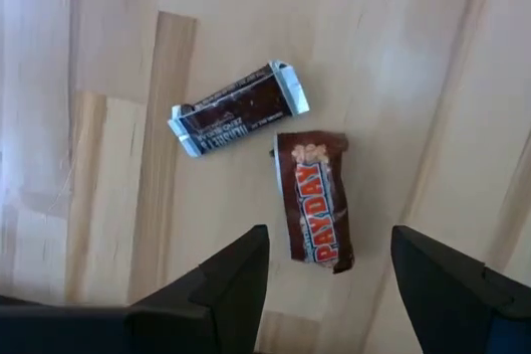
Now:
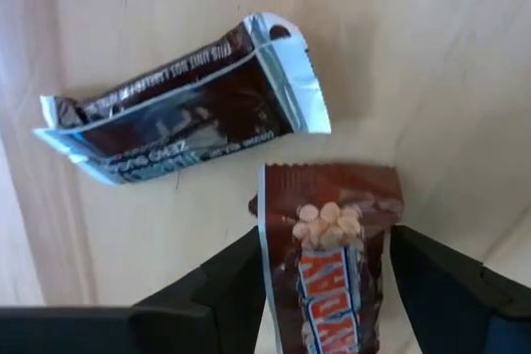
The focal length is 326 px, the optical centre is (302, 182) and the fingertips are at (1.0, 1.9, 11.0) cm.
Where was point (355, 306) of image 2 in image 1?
[330, 209]
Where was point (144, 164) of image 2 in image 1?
[219, 132]
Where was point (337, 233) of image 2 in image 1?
[314, 154]
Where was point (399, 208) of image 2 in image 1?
[346, 145]
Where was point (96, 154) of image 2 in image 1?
[196, 127]
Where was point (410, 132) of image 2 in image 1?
[350, 113]
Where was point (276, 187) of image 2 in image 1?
[282, 141]
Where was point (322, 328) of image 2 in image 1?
[312, 221]
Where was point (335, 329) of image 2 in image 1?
[320, 224]
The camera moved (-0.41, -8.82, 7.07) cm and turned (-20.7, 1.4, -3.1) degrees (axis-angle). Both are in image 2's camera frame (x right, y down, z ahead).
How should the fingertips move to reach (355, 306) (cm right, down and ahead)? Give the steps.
In image 1: (330, 209)
Lens distortion: small
Without the rotation = (330, 209) rotated by (20.7, -1.4, 3.1) degrees = (325, 90)
Disparity in y = 90 - 306 = -216 px
Pixels from centre = 90 - 182 = -92 px
Depth = (focal length * move down - pixels from centre * move ahead) / disparity = (326 * (-8.82) - (-92) * 7.07) / (-216) = (-2875.32 - (-650.44)) / (-216) = -2224.88 / (-216) = 10.3 cm
Right of the camera = (x - centre x) * depth / focal length = (355 - 302) * 10.3 / 326 = 1.7 cm
Down from the camera = (y - centre y) * depth / focal length = (306 - 182) * 10.3 / 326 = 3.9 cm
From the fingertips = (right, down, depth) - fingertips = (1.7, 3.9, 10.3) - (1.0, 1.9, 11.0) = (0.7, 2.0, -0.7) cm
Between the fingers? maybe
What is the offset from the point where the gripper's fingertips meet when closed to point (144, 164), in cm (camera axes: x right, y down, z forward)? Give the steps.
In image 1: (219, 132)
Lens distortion: small
Without the rotation = (219, 132) rotated by (20.7, -1.4, 3.1) degrees = (205, -8)
Disparity in y = -8 - 164 = -172 px
Pixels from centre = -8 - 182 = -190 px
Depth = (focal length * move down - pixels from centre * move ahead) / disparity = (326 * (-8.82) - (-190) * 7.07) / (-172) = (-2875.32 - (-1343.3)) / (-172) = -1532.02 / (-172) = 8.9 cm
Right of the camera = (x - centre x) * depth / focal length = (144 - 302) * 8.9 / 326 = -4.3 cm
Down from the camera = (y - centre y) * depth / focal length = (164 - 182) * 8.9 / 326 = -0.5 cm
From the fingertips = (right, down, depth) - fingertips = (-4.3, -0.5, 8.9) - (1.0, 1.9, 11.0) = (-5.3, -2.4, -2.1) cm
Between the fingers? no
